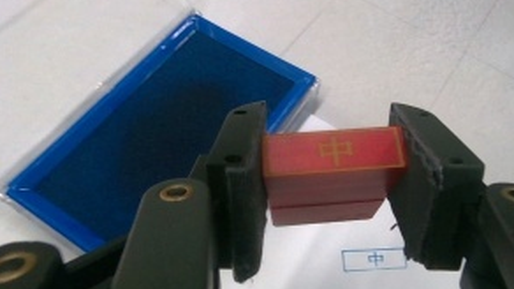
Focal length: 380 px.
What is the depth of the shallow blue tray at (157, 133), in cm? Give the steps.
Physical size ≈ 13.1 cm
Edge pixels: (62, 234), (260, 49)
Size in pixels = sqrt((260 - 62)^2 + (234 - 49)^2) = 271 px
Depth = focal length * physical size / size in pixels = 380 * 13.1 / 271 = 18.4 cm
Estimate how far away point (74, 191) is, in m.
0.169
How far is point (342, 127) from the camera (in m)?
0.209
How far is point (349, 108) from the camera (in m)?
0.215
